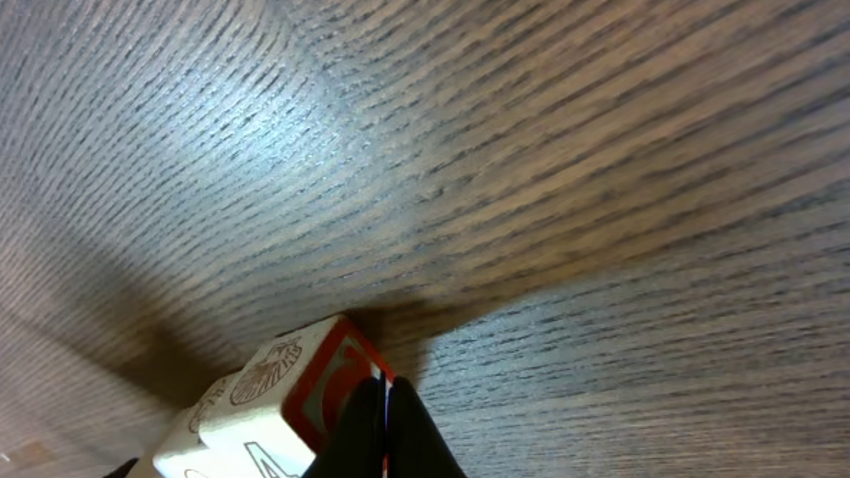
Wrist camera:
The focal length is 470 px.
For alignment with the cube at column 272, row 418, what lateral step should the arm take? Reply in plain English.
The lateral shift required before the jaws line up with the cube at column 272, row 418 is 0.021 m to the left.

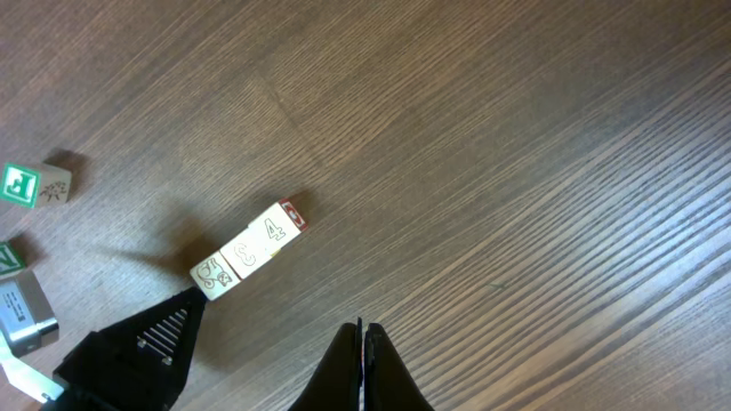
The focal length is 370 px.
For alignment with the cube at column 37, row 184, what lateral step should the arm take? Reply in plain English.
The lateral shift required before the jaws line up with the cube at column 37, row 184 is 0.255 m to the left.

